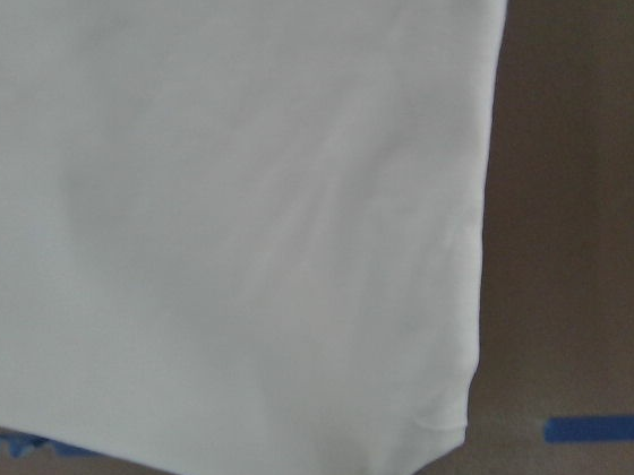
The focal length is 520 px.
> Depth estimate for the spot at pixel (x=69, y=351), please.
Options: 39.1 centimetres | 20.3 centimetres | 75.6 centimetres | 10.5 centimetres
20.3 centimetres
> Find the distance between the spot at pixel (x=524, y=187) and the camera.
Options: 27.8 centimetres | 17.7 centimetres
17.7 centimetres
> What's the distance from my viewpoint to the spot at pixel (x=84, y=417)?
Options: 20.4 centimetres | 6.9 centimetres | 10.0 centimetres | 14.3 centimetres
20.4 centimetres
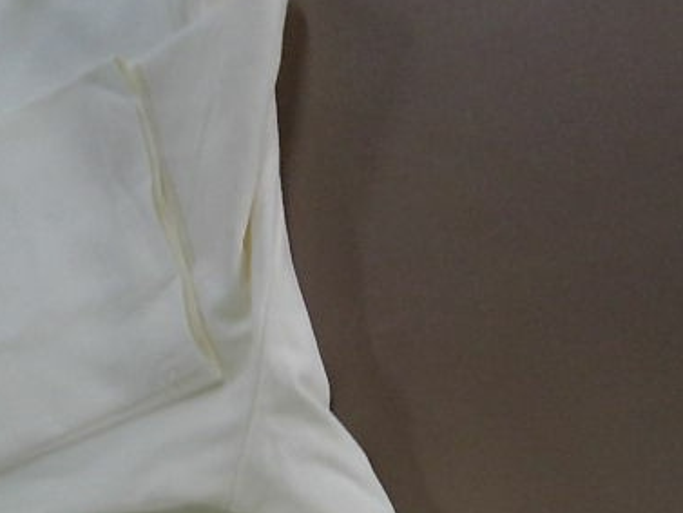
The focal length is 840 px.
> Depth estimate for the spot at pixel (x=223, y=446), please.
Options: 16.5 centimetres | 29.3 centimetres | 52.0 centimetres
29.3 centimetres
> Find the distance between the spot at pixel (x=486, y=276) and the camera.
Options: 27.6 centimetres | 55.3 centimetres | 110.7 centimetres
27.6 centimetres
> What's the distance from my viewpoint to the spot at pixel (x=64, y=506)?
Options: 65.3 centimetres | 30.6 centimetres
30.6 centimetres
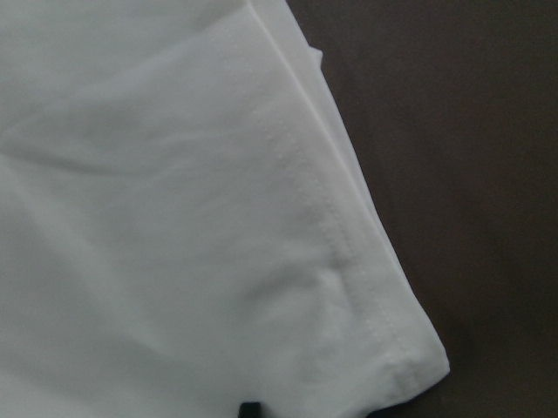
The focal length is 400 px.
> Depth estimate for the spot at pixel (x=1, y=275), please.
Options: 15.3 centimetres | 64.2 centimetres | 39.8 centimetres | 24.6 centimetres
15.3 centimetres
> Find the distance between the spot at pixel (x=300, y=200) and the camera.
Options: 10.1 centimetres | 22.1 centimetres | 14.9 centimetres
14.9 centimetres
> What's the distance from my viewpoint to the spot at pixel (x=325, y=348)?
Options: 25.9 centimetres | 14.5 centimetres
14.5 centimetres
